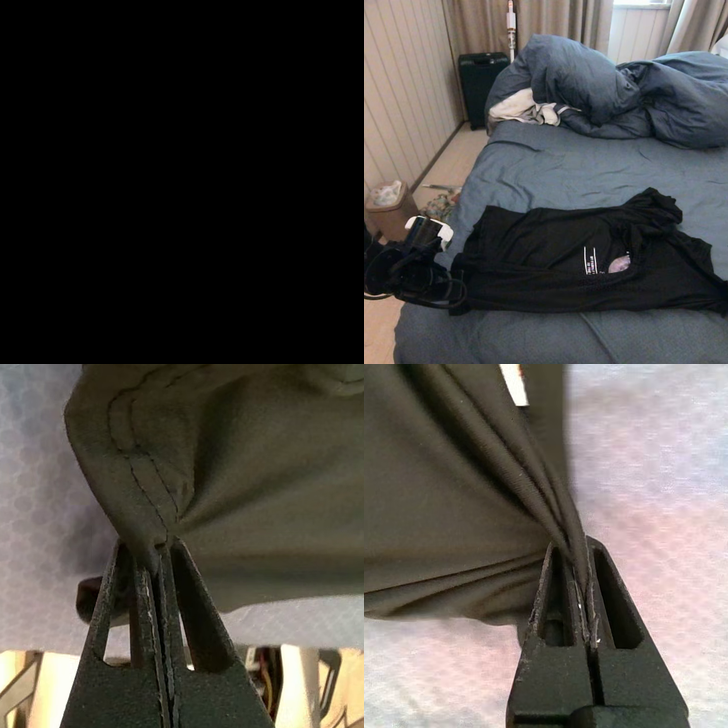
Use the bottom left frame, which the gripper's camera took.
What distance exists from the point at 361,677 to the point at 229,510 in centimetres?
97.2

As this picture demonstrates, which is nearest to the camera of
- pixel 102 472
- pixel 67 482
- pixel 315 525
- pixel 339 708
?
pixel 102 472

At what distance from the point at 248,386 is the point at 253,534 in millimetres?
54

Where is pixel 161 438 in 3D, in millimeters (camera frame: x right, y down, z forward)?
(-7, -34, 134)

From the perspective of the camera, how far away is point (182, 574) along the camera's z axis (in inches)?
4.53

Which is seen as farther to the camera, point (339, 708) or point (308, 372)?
point (339, 708)

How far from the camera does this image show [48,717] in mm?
568

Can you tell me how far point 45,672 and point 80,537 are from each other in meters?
0.451

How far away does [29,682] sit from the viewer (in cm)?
56.1

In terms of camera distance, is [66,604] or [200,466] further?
[66,604]

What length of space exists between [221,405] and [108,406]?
0.037m

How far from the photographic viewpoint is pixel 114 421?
12.6 cm

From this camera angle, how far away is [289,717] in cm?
68.4

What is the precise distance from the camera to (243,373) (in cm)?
13.2

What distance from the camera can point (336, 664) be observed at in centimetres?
70.9

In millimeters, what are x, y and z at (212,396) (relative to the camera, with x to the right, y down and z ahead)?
(9, -48, 138)

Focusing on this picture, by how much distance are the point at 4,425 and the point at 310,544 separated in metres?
0.123

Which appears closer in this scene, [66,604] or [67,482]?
[67,482]

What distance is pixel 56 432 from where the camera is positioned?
0.439 ft

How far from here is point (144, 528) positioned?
0.383 feet

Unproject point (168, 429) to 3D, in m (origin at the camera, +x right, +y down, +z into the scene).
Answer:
(-0.005, -0.038, 0.135)

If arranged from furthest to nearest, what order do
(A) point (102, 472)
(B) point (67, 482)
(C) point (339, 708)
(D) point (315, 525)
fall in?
(C) point (339, 708) > (D) point (315, 525) > (B) point (67, 482) > (A) point (102, 472)

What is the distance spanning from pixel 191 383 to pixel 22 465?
6.1 cm
